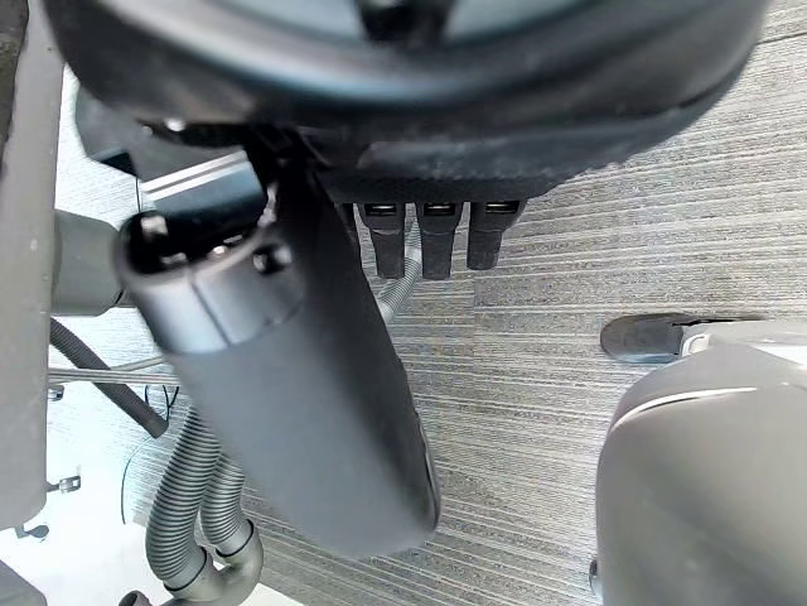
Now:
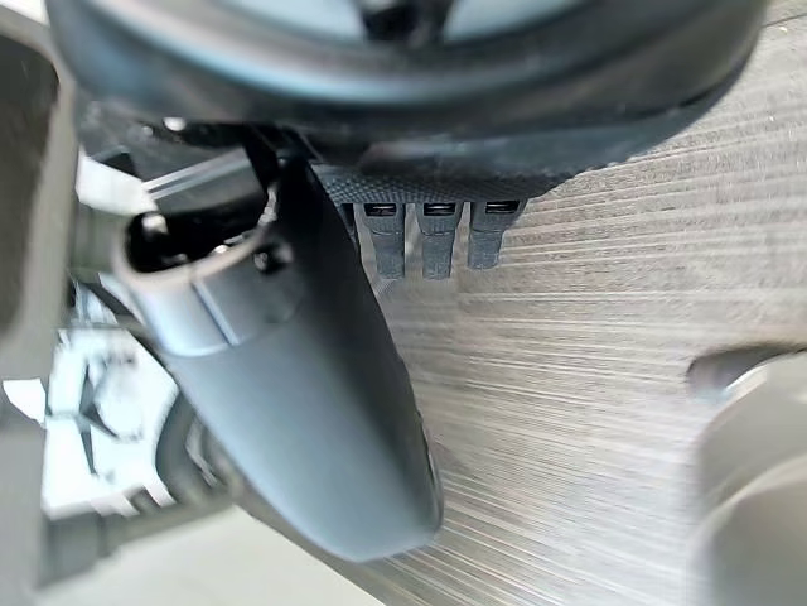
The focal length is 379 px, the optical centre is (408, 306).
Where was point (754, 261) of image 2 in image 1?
[778, 266]
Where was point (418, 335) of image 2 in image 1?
[420, 351]
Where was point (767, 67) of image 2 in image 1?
[779, 76]
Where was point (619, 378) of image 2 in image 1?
hidden
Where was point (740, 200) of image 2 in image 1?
[761, 205]
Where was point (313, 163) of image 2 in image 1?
on the gripper
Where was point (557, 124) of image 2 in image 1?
on the gripper
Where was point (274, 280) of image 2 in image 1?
on the gripper
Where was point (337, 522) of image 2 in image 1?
on the gripper
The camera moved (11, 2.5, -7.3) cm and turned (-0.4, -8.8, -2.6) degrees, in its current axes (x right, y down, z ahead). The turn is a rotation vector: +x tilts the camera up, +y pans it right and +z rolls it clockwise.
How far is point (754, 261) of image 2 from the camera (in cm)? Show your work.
Same point in image 1: (778, 266)
Lens distortion: small
With the camera's turn undone = (778, 266) rotated by (0.4, 8.8, 2.6) degrees = (915, 277)
Shift in x = 915 - 754 = 161 px
Pixels from centre = 915 - 408 = 507 px
Depth = (focal length × move right - pixels from centre × move ahead) / shift = (379 × 11 - 507 × (-7.3)) / 161 = (4169 - (-3701.1)) / 161 = 7870.1 / 161 = 48.9 cm
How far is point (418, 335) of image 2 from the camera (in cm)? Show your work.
Same point in image 1: (420, 351)
Lens distortion: small
With the camera's turn undone = (420, 351) rotated by (0.4, 8.8, 2.6) degrees = (477, 351)
Shift in x = 477 - 418 = 59 px
Pixels from centre = 477 - 408 = 69 px
Depth = (focal length × move right - pixels from centre × move ahead) / shift = (379 × 11 - 69 × (-7.3)) / 59 = (4169 - (-503.7)) / 59 = 4672.7 / 59 = 79.2 cm
